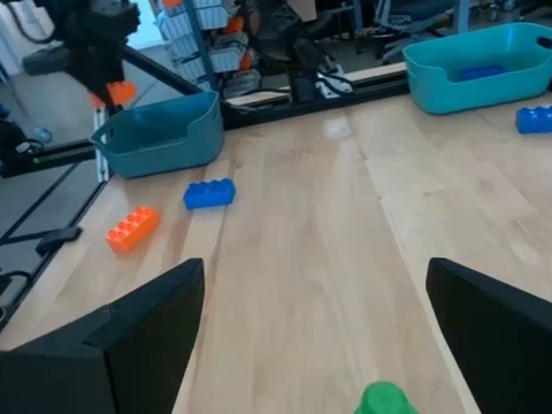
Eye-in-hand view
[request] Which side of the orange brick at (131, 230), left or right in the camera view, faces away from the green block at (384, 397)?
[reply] Left.
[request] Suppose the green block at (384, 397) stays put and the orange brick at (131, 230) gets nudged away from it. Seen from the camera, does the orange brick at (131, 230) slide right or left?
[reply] Left.
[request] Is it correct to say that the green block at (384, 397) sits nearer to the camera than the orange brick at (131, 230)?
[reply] Yes.
